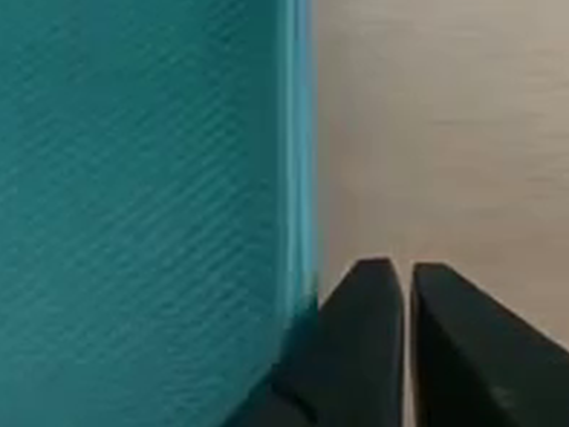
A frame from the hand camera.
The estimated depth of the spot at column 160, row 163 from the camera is 12.6 centimeters.
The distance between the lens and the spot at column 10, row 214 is 12.8 centimeters.
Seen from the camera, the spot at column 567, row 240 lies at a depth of 12.5 centimeters.
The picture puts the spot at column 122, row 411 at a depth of 12.2 centimeters.
